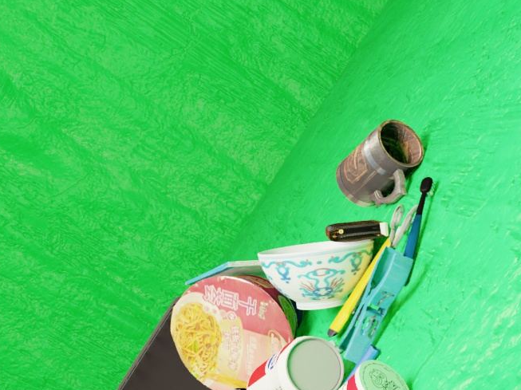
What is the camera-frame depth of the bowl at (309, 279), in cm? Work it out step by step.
Edge pixels: (257, 258), (374, 243)
Actual size across the line of sight ≈ 14.7 cm
Size in pixels = √((374 − 257)² + (258 − 243)²) = 118 px
Focal length ≈ 730 px
Depth = focal length × actual size / size in pixels = 730 × 14.7 / 118 = 90.9 cm
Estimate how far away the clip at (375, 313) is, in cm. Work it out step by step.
Edge pixels: (402, 253), (347, 362)
Actual size across the line of sight ≈ 12.1 cm
Size in pixels = √((402 − 347)² + (362 − 253)²) = 122 px
Depth = focal length × actual size / size in pixels = 730 × 12.1 / 122 = 72.4 cm
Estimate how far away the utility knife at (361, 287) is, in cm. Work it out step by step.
Edge pixels: (398, 229), (330, 336)
Actual size across the line of sight ≈ 15.0 cm
Size in pixels = √((398 − 330)² + (336 − 229)²) = 127 px
Depth = focal length × actual size / size in pixels = 730 × 15.0 / 127 = 86.2 cm
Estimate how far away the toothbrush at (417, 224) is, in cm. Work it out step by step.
Edge pixels: (431, 178), (404, 286)
Actual size across the line of sight ≈ 12.2 cm
Size in pixels = √((431 − 404)² + (286 − 178)²) = 111 px
Depth = focal length × actual size / size in pixels = 730 × 12.2 / 111 = 80.2 cm
